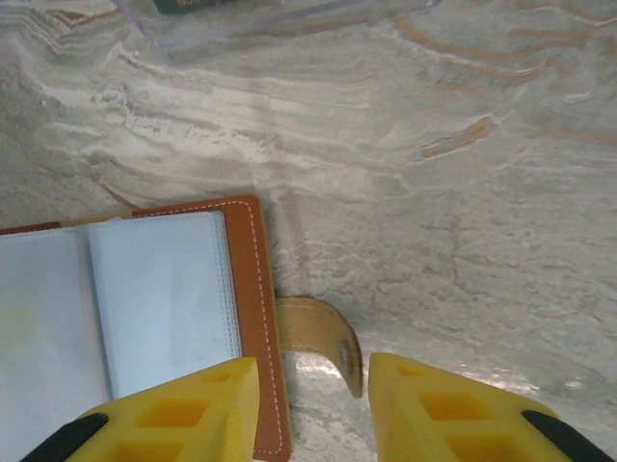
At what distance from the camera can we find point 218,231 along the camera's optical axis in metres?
0.143

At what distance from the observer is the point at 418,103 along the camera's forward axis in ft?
0.419

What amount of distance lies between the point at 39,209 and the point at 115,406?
148 millimetres

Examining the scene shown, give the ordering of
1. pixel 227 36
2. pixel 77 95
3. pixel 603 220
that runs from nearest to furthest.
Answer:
pixel 603 220
pixel 227 36
pixel 77 95

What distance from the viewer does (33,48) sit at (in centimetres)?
16.7

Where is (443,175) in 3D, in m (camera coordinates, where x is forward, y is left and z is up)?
(0.128, -0.046, 0.019)

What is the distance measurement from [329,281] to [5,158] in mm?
166

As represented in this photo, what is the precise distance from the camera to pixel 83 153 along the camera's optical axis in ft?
0.544

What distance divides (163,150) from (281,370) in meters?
0.101

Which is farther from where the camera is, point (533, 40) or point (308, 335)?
point (308, 335)

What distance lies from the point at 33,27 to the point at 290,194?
0.141 m

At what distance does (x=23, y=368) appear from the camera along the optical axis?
0.576 feet

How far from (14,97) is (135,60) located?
0.221ft

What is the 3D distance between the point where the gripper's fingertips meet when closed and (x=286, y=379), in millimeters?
62

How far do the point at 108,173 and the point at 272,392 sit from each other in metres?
0.116

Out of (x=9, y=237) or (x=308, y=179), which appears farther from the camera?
(x=9, y=237)

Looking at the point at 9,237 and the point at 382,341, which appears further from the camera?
the point at 9,237

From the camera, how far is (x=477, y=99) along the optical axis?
0.123 meters

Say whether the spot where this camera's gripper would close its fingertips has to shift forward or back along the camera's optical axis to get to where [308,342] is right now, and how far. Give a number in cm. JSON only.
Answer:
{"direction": "forward", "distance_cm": 5.2}

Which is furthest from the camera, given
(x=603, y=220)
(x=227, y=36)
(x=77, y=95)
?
(x=77, y=95)

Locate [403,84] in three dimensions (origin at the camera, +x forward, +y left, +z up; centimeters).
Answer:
(12.9, -3.2, 5.1)

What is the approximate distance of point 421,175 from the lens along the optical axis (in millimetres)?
130

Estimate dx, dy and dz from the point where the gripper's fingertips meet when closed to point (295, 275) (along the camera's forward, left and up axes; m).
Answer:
(0.052, 0.007, 0.018)

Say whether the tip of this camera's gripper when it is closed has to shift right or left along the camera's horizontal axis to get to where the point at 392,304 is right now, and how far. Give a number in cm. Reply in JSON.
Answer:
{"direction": "right", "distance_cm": 2.9}

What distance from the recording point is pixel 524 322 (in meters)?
0.126

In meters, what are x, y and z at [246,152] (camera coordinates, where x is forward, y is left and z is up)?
(0.146, 0.025, 0.031)

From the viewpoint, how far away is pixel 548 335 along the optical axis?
12.4 centimetres
